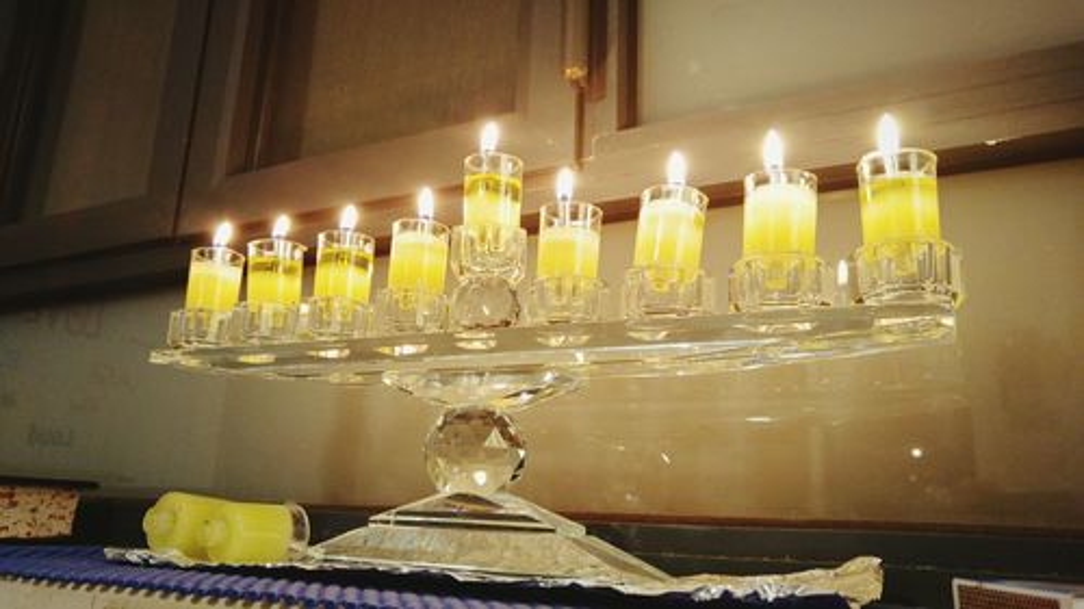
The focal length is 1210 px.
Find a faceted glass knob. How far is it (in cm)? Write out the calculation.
Location: (473, 451)
Opposite edges: (426, 454), (525, 449)
Size in the image = sqrt((525 - 426)^2 + (454 - 449)^2) = 99 px
True size ≈ 4.0 cm
Distance = focal length * true size / size in the image = 1210 * 4.0 / 99 = 48.9 cm
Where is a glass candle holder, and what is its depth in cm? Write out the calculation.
Location: (902, 232)
Opposite edges: (892, 152), (913, 300)
Size in the image = sqrt((913 - 892)^2 + (300 - 152)^2) = 149 px
True size ≈ 5.3 cm
Distance = focal length * true size / size in the image = 1210 * 5.3 / 149 = 43.0 cm
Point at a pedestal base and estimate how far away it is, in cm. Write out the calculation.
Location: (486, 540)
Opposite edges: (321, 545), (664, 575)
Size in the image = sqrt((664 - 321)^2 + (575 - 545)^2) = 344 px
True size ≈ 13.1 cm
Distance = focal length * true size / size in the image = 1210 * 13.1 / 344 = 46.1 cm
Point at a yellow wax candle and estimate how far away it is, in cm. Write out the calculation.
Location: (898, 191)
Opposite edges: (887, 115), (905, 239)
Size in the image = sqrt((905 - 887)^2 + (239 - 115)^2) = 125 px
True size ≈ 4.5 cm
Distance = focal length * true size / size in the image = 1210 * 4.5 / 125 = 43.6 cm
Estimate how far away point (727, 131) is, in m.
0.58
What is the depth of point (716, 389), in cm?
56.1
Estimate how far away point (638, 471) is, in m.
0.57
